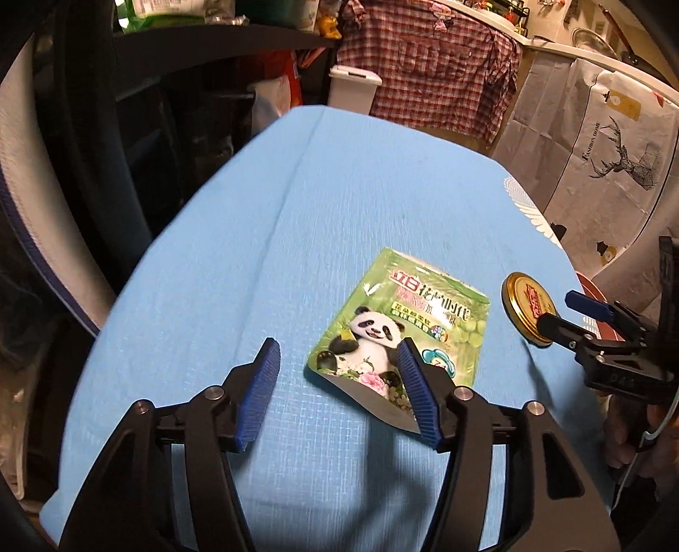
Q: Checking: how far is the blue tabletop at (263,238) from my camera right now? Measure in inches.
A: About 7.1 inches
Q: Is the gap between the camera and pixel (155,99) smaller than 20 inches?
A: Yep
Q: Taking depth into account, what's the distance between the green panda-print pouch at (399,323) and the blue tabletop at (263,238)? Measure in inches.
A: About 4.3 inches
Q: Let me know whether the lid at (528,308) is farther from the camera than 17 inches.
A: Nope
